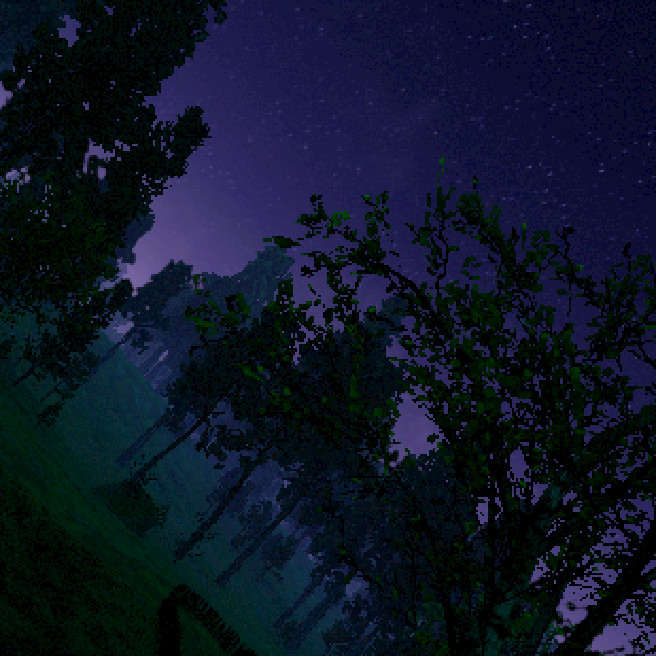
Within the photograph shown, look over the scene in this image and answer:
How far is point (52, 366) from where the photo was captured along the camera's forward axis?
68.6m

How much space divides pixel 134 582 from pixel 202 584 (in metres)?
43.0

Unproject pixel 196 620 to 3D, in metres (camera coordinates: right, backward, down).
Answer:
(-8.17, -41.39, 17.46)

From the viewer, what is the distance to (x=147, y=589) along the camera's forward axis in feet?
126

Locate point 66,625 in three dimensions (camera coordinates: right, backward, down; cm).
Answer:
(-854, -2161, 962)

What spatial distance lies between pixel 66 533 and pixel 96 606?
1010 centimetres

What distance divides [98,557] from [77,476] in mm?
31483

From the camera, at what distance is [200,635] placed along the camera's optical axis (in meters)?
40.2

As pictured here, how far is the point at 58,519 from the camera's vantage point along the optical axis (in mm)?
37946

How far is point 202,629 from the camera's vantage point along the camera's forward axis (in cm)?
4137

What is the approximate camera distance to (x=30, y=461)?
4411cm

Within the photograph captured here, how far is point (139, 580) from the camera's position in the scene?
38.9 m

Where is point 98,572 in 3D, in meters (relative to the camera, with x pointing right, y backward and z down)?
(-11.72, -33.80, 12.32)

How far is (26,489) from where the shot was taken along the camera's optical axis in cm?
3743

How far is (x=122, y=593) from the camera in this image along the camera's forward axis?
34.0m
